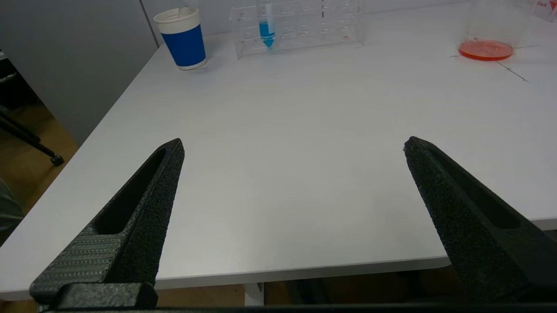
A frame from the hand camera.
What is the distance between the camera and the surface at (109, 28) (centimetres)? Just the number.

70.5

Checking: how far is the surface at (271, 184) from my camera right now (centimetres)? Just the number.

28.6

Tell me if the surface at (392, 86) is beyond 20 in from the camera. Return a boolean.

False

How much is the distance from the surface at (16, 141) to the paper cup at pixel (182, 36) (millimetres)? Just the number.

2083

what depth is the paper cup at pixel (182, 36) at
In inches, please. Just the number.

18.5

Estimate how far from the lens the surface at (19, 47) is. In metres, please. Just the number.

0.760

